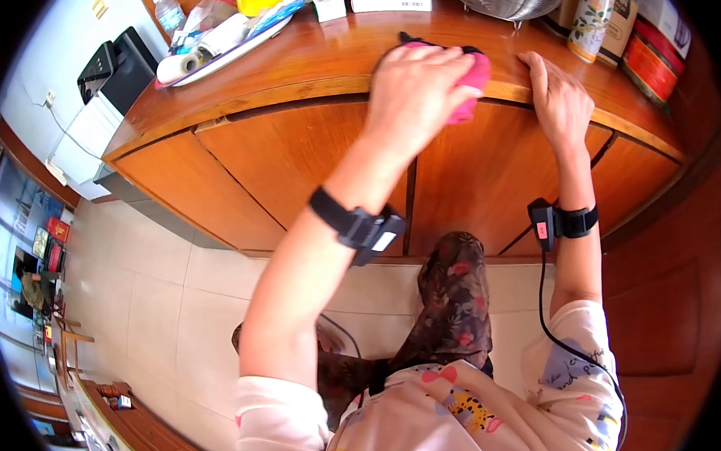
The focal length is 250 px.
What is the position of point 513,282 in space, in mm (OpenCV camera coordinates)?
(713, 265, 978)

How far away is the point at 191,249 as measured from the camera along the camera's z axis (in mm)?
1127

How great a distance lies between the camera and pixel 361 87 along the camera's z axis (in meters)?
0.237

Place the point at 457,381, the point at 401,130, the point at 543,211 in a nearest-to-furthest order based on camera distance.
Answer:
1. the point at 401,130
2. the point at 543,211
3. the point at 457,381

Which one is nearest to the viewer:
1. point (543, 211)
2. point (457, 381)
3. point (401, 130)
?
point (401, 130)

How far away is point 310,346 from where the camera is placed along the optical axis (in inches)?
9.48

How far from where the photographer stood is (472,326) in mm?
452

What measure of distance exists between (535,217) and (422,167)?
0.191m

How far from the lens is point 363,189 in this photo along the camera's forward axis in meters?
0.200

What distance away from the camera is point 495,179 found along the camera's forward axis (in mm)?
384

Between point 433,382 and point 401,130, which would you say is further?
point 433,382

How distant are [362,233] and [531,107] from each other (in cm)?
25.2

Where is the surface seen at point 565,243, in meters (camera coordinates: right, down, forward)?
(0.268, 0.022, 0.243)

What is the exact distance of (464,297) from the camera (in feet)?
1.506

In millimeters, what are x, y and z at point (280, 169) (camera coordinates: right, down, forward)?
(-136, -95, 400)

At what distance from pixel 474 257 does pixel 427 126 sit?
35.6 cm

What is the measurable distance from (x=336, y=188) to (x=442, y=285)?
37.5 centimetres

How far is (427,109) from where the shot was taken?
0.186 m

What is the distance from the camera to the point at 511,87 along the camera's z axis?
205mm

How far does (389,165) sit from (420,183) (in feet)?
0.781

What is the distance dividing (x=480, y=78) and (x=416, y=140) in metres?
0.110
